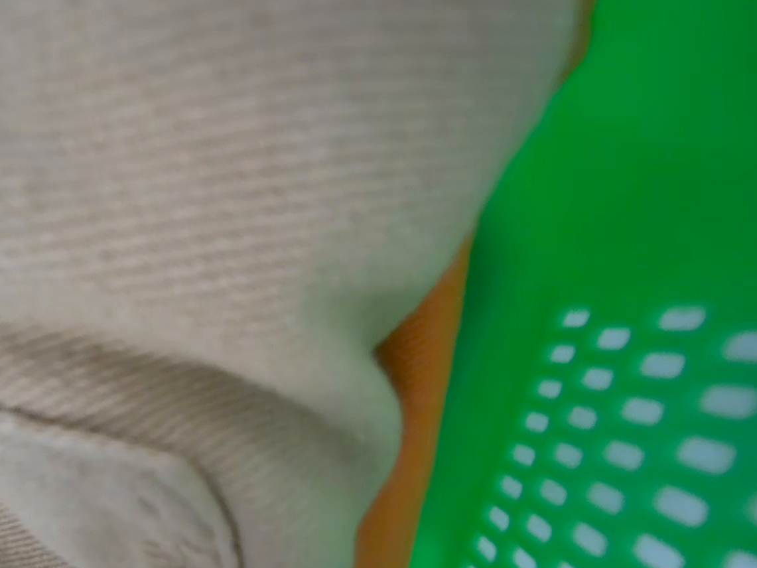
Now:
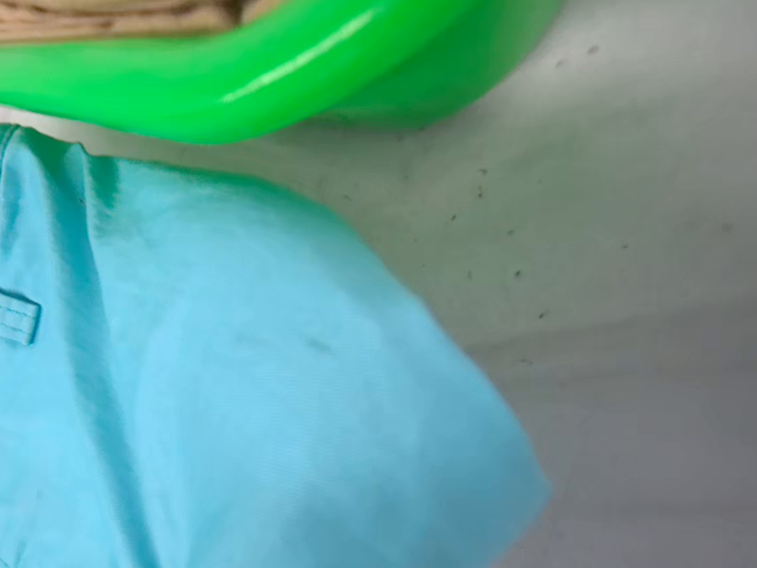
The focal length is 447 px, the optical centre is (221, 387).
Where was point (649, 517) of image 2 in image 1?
out of view
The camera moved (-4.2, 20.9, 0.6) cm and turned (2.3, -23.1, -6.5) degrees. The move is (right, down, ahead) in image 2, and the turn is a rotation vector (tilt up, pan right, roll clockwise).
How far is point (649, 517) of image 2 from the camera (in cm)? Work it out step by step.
Same point in image 1: out of view, so can't triangulate
Depth by eye ~ 11.1 cm
